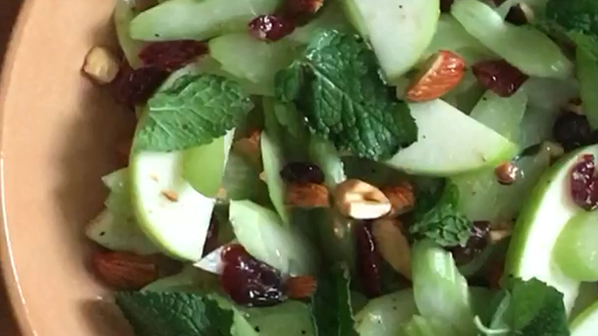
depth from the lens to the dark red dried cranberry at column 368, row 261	0.50 m
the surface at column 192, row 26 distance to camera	0.49 m
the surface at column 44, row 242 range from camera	0.49 m
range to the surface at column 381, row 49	0.49 m
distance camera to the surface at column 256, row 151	0.50 m
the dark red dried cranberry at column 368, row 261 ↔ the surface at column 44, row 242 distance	0.09 m
